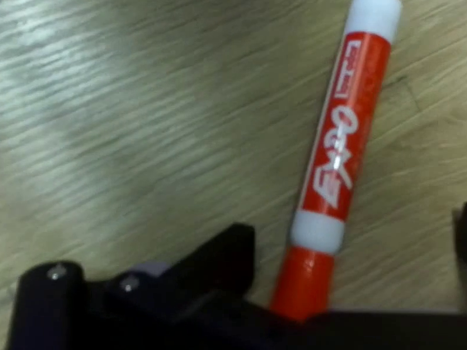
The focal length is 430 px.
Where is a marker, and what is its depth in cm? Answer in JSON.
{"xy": [338, 149], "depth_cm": 13.9}
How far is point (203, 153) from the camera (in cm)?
14.6
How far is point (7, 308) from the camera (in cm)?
12.8
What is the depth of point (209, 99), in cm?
15.0
